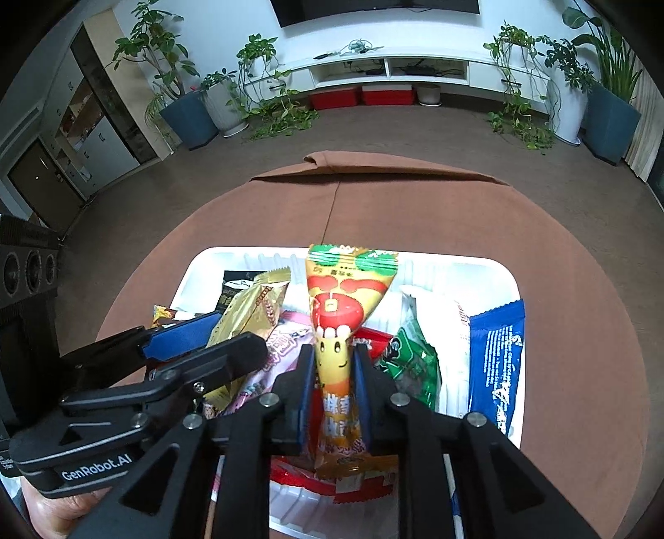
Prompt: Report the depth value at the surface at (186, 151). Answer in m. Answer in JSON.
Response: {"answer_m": 1.91}

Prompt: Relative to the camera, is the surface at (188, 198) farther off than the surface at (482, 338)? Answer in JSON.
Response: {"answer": true}

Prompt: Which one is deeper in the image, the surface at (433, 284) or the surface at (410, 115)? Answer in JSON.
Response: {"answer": "surface at (410, 115)"}

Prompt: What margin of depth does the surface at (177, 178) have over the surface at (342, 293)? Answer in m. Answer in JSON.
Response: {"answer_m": 1.49}

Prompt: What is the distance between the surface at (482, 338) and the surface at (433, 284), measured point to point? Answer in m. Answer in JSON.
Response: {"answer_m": 0.05}

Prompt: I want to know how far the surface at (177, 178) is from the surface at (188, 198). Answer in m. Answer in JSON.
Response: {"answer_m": 0.51}

